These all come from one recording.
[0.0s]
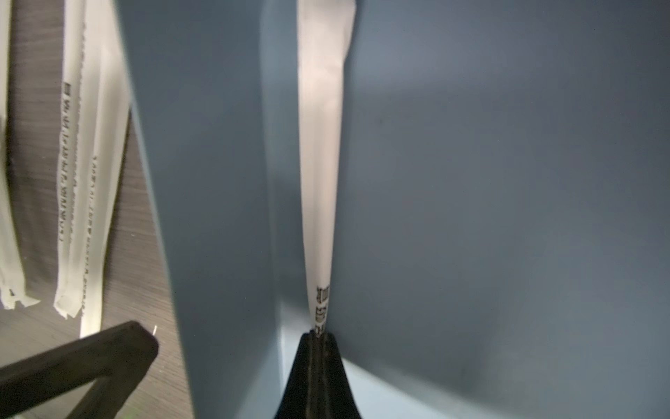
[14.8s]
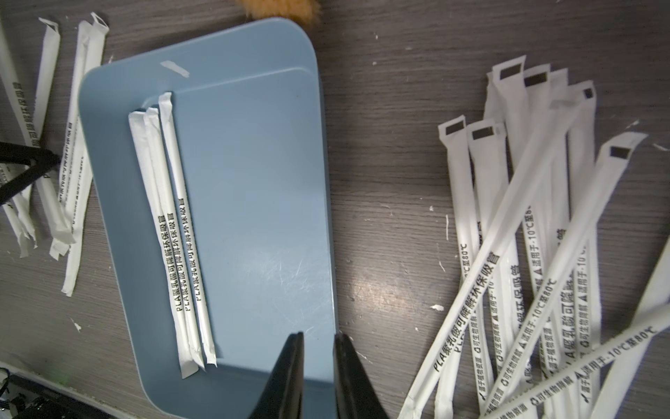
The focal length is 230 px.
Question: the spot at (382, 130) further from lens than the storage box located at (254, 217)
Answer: No

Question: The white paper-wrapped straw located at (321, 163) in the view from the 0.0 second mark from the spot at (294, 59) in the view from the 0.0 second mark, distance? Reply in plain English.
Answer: About 2.7 centimetres.

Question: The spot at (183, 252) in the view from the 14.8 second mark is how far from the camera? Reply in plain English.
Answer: It's 21.4 centimetres away.

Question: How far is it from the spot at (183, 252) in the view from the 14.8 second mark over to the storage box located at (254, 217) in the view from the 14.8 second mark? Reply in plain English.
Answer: That's roughly 8.1 centimetres.

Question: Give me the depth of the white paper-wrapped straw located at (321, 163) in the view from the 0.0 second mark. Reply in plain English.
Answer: It's about 6.6 centimetres away.

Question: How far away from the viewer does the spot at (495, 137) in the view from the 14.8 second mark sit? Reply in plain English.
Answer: That's 13.6 centimetres.

